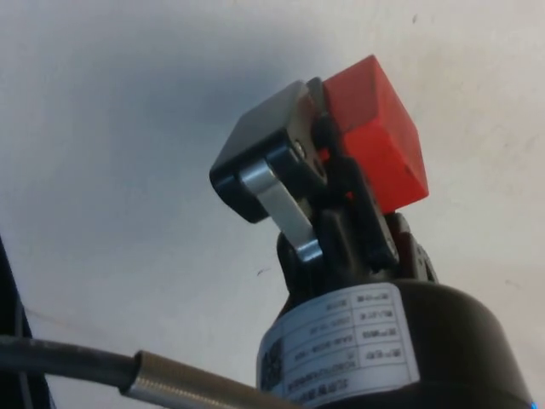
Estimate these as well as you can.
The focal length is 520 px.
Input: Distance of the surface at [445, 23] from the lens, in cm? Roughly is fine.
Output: Depth: 31 centimeters.
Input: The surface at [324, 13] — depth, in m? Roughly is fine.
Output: That's 0.31 meters.
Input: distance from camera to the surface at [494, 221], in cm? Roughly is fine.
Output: 43 centimeters or so.
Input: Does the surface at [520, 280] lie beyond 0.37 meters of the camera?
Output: Yep
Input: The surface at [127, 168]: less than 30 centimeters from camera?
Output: Nope
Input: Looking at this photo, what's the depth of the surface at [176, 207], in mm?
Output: Somewhere near 414 millimeters.
